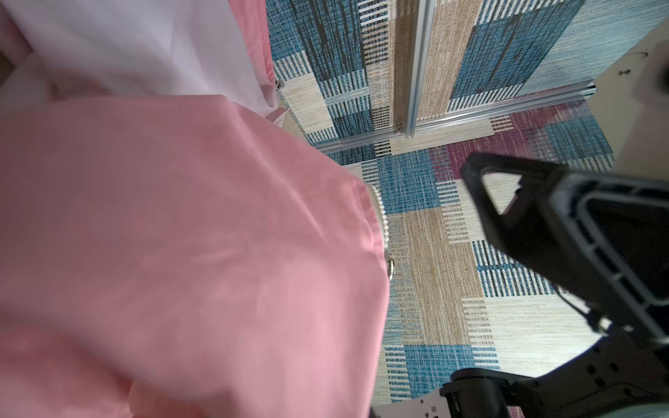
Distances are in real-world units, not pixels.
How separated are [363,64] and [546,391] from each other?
690 millimetres

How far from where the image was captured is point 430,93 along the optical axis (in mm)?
754

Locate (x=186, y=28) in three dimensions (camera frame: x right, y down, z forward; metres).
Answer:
(-0.151, -0.183, 0.261)

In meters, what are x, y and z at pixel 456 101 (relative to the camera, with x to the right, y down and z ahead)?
(0.461, -0.323, 0.799)

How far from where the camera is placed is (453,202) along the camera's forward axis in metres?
0.81

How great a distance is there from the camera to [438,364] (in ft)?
2.31

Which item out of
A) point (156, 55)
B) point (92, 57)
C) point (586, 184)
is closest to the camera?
point (586, 184)

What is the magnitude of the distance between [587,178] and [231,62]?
353 mm

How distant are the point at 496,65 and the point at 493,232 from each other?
731 mm

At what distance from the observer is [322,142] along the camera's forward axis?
0.98 m

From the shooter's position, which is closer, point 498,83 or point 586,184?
point 586,184

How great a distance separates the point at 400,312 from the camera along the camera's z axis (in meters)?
0.77

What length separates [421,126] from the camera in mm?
884

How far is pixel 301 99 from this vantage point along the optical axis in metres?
0.75

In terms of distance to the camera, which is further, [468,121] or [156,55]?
[468,121]

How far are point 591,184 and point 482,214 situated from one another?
0.06 meters

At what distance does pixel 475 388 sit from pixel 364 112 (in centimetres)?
74.4

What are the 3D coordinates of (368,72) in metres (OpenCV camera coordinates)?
(0.134, -0.350, 0.671)

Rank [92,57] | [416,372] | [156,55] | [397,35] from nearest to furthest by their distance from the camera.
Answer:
[92,57]
[156,55]
[397,35]
[416,372]

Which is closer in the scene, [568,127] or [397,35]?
[397,35]

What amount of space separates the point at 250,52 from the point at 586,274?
0.44 metres

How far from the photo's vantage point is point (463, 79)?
2.317 feet

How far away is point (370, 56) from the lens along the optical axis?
24.55 inches
